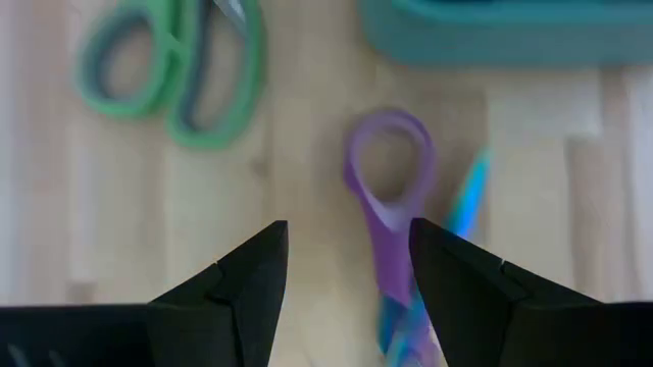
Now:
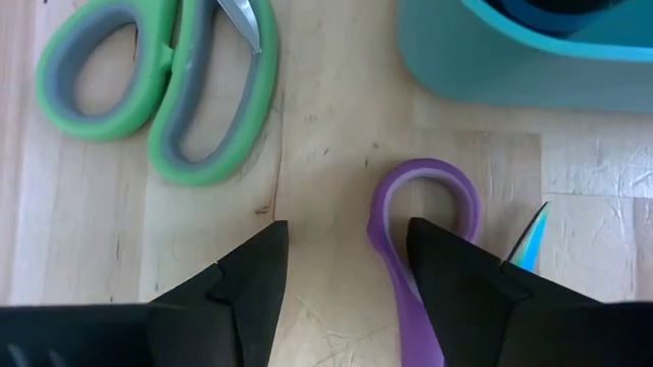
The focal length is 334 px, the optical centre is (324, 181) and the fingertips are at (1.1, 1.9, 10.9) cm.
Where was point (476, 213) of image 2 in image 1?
[431, 155]
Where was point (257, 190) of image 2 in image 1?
[253, 150]
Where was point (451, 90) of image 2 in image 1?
[402, 57]
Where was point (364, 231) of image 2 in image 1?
[342, 178]
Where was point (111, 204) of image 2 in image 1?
[141, 168]
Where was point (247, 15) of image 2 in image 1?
[235, 8]
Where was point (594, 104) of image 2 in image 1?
[513, 61]
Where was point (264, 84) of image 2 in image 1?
[254, 59]
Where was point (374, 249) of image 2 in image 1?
[350, 191]
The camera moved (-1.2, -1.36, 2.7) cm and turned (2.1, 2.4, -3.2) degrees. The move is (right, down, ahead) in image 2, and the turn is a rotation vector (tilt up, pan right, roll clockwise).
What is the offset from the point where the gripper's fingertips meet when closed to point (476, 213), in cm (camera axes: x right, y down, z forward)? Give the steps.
In image 1: (431, 155)
Lens distortion: small
With the camera's turn undone = (431, 155) rotated by (-2.1, -2.4, 3.2) degrees = (417, 173)
Shift in x = 417 - 476 = -59 px
Pixels from centre = 417 - 324 = 93 px
Depth = (focal length * move right - pixels from centre * move ahead) / shift = (334 * (-1.2) - 93 * 2.7) / (-59) = (-400.8 - 251.1) / (-59) = -651.9 / (-59) = 11.0 cm
Right of the camera = (x - centre x) * depth / focal length = (476 - 324) * 11.0 / 334 = 5.0 cm
Down from the camera = (y - centre y) * depth / focal length = (213 - 181) * 11.0 / 334 = 1.1 cm
Offset = (right, down, depth) - fingertips = (5.0, 1.1, 11.0) - (1.1, 1.9, 10.9) = (3.9, -0.8, 0.1) cm
Between the fingers? maybe
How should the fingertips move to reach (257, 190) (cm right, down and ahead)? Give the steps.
In image 1: (253, 150)
Lens distortion: small
With the camera's turn undone = (253, 150) rotated by (-2.1, -2.4, 3.2) degrees = (240, 158)
Shift in y = 158 - 190 = -32 px
Pixels from centre = 158 - 181 = -23 px
Depth = (focal length * move down - pixels from centre * move ahead) / shift = (334 * (-1.36) - (-23) * 2.7) / (-32) = (-454.24 - (-62.1)) / (-32) = -392.14 / (-32) = 12.3 cm
Right of the camera = (x - centre x) * depth / focal length = (257 - 324) * 12.3 / 334 = -2.5 cm
Down from the camera = (y - centre y) * depth / focal length = (190 - 181) * 12.3 / 334 = 0.3 cm
Offset = (right, down, depth) - fingertips = (-2.5, 0.3, 12.3) - (1.1, 1.9, 10.9) = (-3.6, -1.6, 1.4) cm
Between the fingers? no
